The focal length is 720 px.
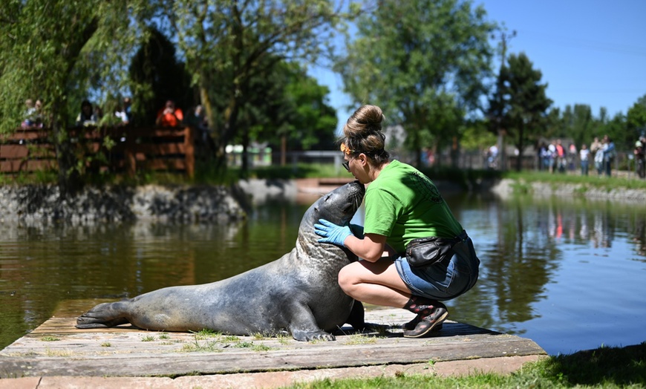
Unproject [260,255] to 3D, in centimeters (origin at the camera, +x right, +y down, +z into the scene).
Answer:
(-104, 101, 1204)

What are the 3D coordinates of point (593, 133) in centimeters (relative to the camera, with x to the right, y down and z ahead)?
(2735, -619, 7306)

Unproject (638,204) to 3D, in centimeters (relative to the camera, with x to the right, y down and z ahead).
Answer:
(1093, 35, 2506)

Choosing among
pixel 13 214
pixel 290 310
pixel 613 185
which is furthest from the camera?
pixel 613 185

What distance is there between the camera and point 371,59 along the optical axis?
4447 cm

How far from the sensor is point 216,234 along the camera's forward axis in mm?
15773

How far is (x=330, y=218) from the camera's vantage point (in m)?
5.62

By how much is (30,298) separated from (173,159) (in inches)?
453

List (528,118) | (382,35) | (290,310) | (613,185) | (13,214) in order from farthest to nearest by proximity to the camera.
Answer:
1. (528,118)
2. (382,35)
3. (613,185)
4. (13,214)
5. (290,310)

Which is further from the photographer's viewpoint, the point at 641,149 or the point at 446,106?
the point at 446,106

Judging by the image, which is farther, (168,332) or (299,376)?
(168,332)

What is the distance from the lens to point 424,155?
55781 millimetres

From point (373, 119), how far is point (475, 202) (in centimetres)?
2332

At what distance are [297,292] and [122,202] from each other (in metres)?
14.6

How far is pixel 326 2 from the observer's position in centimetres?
2130

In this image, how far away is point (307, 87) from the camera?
2772cm

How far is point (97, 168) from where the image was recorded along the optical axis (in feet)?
64.1

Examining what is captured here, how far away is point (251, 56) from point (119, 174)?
587 centimetres

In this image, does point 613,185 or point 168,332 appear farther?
point 613,185

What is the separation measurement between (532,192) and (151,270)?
28.0 meters

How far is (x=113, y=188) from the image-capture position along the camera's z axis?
1920 cm

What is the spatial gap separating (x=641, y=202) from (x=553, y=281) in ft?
60.4

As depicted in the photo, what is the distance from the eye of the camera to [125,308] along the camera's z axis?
618 centimetres
